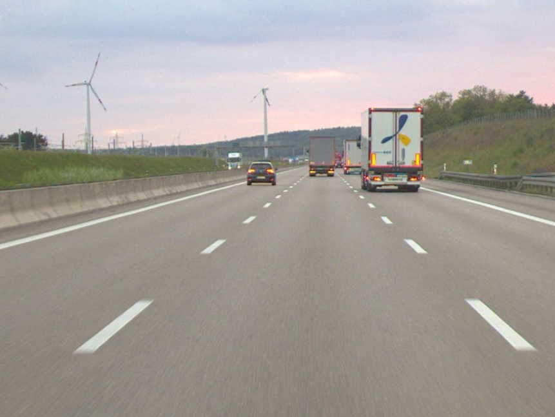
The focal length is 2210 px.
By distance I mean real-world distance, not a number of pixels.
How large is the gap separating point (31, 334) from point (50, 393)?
14.5ft

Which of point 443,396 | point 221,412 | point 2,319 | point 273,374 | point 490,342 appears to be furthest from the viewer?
point 2,319

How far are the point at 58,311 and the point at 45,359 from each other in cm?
494

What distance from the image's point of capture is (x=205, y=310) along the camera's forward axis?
69.7 ft

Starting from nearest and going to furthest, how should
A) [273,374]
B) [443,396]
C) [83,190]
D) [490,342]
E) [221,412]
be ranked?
1. [221,412]
2. [443,396]
3. [273,374]
4. [490,342]
5. [83,190]

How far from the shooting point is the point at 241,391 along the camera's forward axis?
13960mm

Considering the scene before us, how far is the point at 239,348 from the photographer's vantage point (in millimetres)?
16963

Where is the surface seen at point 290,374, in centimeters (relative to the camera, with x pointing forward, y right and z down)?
(1507, 9, 112)

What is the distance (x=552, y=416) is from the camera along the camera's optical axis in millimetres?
12725

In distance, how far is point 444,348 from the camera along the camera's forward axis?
1702 centimetres

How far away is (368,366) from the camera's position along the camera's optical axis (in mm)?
15698

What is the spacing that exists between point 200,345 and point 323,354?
4.06 ft

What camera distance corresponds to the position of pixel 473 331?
18.9m

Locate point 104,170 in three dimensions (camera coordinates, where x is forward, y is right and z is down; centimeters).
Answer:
(7017, -550, -120)

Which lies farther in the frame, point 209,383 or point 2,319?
point 2,319

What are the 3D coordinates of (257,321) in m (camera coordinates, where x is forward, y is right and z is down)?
(19.98, -0.18, 1.01)

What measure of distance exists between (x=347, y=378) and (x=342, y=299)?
8365mm

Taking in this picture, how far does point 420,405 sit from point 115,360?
11.4 ft

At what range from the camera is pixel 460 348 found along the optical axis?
17.0m

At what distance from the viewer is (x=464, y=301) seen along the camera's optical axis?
22.9 m

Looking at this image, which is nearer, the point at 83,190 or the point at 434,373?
the point at 434,373

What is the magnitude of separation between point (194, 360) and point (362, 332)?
287 cm

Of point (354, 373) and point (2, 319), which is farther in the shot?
point (2, 319)
